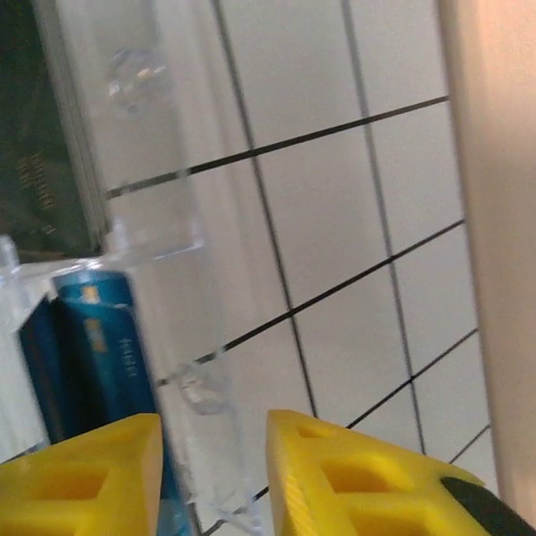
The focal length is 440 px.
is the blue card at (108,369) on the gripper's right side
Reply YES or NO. NO
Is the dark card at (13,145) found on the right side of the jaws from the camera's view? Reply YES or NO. NO
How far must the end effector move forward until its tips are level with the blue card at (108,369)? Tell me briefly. 4 centimetres along the approach axis.
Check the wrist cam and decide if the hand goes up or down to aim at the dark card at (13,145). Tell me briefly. Direction: up.
